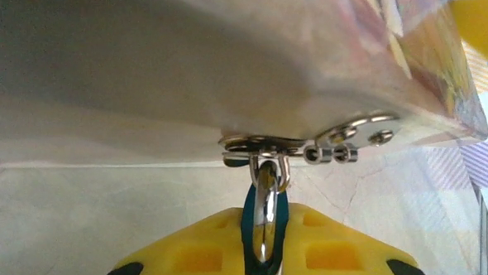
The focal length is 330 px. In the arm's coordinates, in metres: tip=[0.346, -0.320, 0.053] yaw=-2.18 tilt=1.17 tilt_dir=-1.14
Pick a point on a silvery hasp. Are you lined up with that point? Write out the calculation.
Silvery hasp: pixel (277, 145)
Where the gripper would land if it went straight down: (187, 233)
Gap right in the picture: about -0.014 m, ignoring height (the point only appears right of the landing spot because of the viewpoint)
Gap up in the picture: about 0.016 m
Picture right, in the arm's axes = (cos(yaw), sin(yaw)) = (cos(-2.18), sin(-2.18)) = (-0.572, -0.820)
Picture up, in the arm's axes = (-sin(yaw), cos(yaw)) = (0.820, -0.572)
Move = gap right * picture right + gap up * picture up = -0.014 * (-0.572, -0.820) + 0.016 * (0.820, -0.572) = (0.021, 0.002) m
Goal = tip + move = (0.346, -0.320) + (0.021, 0.002) = (0.367, -0.318) m
Length of the move = sqrt(0.021^2 + 0.002^2) = 0.021 m
Lined up (within 0.02 m)? 0.021 >= 0.02, so no
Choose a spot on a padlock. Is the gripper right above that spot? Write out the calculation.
Padlock: pixel (265, 221)
Where the gripper would land if it went straight down: (187, 233)
Gap right in the picture: about -0.015 m, ignoring height (the point only appears right of the landing spot because of the viewpoint)
Gap up in the picture: about -0.002 m
Picture right, in the arm's axes = (cos(yaw), sin(yaw)) = (cos(-2.18), sin(-2.18)) = (-0.572, -0.820)
Picture up, in the arm's axes = (-sin(yaw), cos(yaw)) = (0.820, -0.572)
Move = gap right * picture right + gap up * picture up = -0.015 * (-0.572, -0.820) + (-0.002) * (0.820, -0.572) = (0.007, 0.013) m
Goal = tip + move = (0.346, -0.320) + (0.007, 0.013) = (0.353, -0.307) m
Length of the move = sqrt(0.007^2 + 0.013^2) = 0.015 m
Lined up (within 0.02 m)? 0.015 < 0.02, so yes
